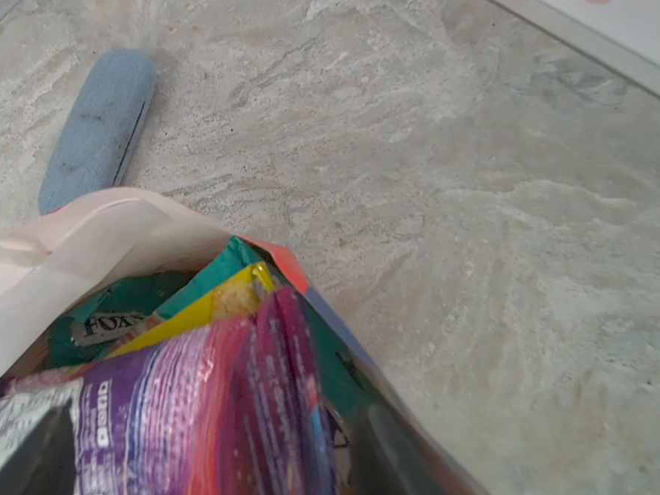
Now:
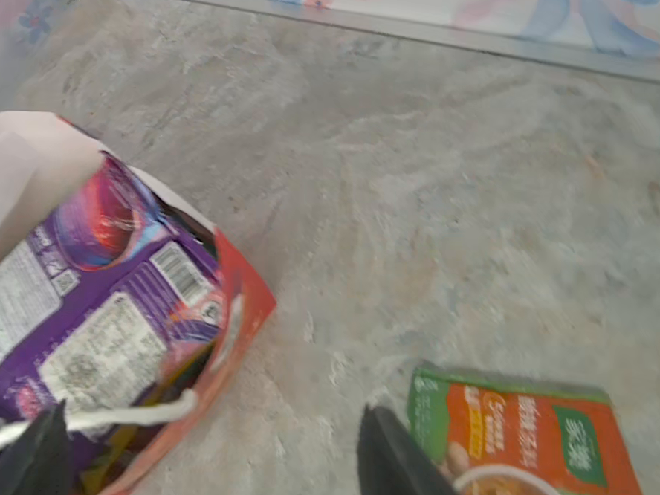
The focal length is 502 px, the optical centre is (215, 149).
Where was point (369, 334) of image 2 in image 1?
[490, 489]
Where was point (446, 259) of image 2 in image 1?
[620, 429]
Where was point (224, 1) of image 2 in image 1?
out of view
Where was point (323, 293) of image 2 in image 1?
[439, 407]
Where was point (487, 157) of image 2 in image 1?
out of view
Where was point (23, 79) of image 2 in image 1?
out of view
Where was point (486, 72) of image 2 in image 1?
out of view
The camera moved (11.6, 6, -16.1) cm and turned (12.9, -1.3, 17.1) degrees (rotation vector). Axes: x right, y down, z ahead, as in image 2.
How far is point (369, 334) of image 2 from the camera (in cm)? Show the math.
Match in image 1: (490, 489)
Lens distortion: small, but non-square pixels can throw off triangulation
Depth by eye ≈ 43.4 cm
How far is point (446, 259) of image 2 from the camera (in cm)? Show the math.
Match in image 1: (620, 429)
Lens distortion: small, but non-square pixels can throw off triangulation
Depth by eye ≈ 44.5 cm
